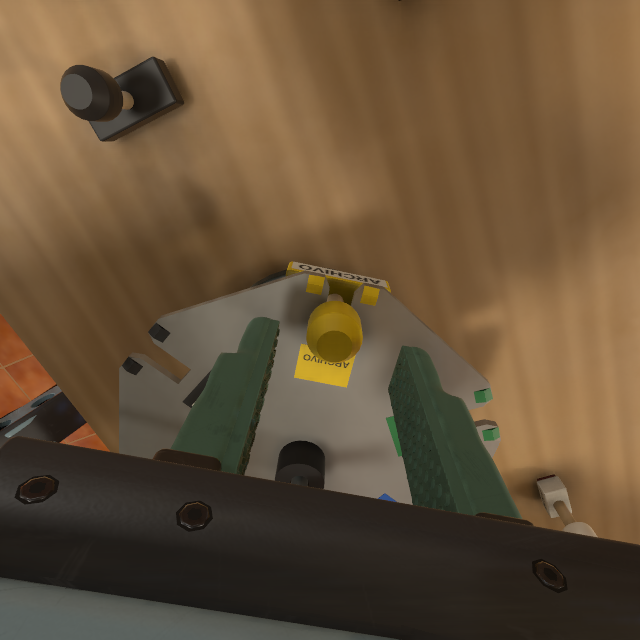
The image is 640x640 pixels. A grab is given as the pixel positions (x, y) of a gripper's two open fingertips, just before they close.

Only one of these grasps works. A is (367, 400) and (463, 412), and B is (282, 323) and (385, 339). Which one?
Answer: B

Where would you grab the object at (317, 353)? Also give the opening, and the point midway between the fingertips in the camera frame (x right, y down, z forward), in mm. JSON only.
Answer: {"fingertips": [[332, 280], [337, 367]], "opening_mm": 41, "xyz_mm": [6, 3, 173]}

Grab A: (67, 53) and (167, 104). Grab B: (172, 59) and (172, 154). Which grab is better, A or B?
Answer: A

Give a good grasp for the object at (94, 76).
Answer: [[112, 48], [116, 145]]

